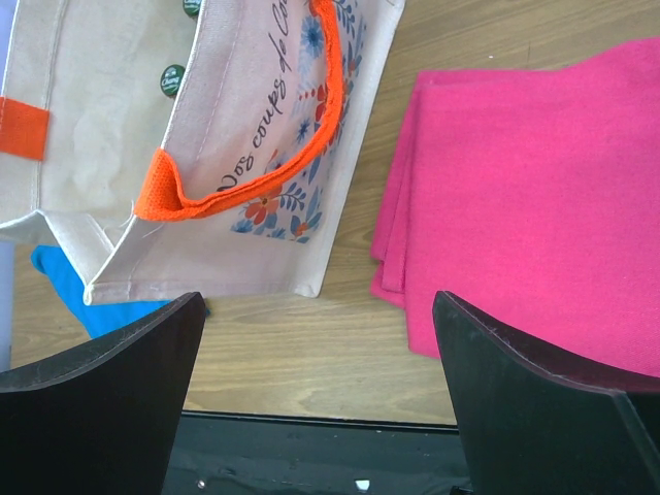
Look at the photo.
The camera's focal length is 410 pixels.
**Which direction, left or right, would you tug the pink cloth at [521, 208] to get it nearer the middle of the image?**
left

**To get the orange handle at [163, 201] more centred, should the arm rotate the camera a bit left?**
yes

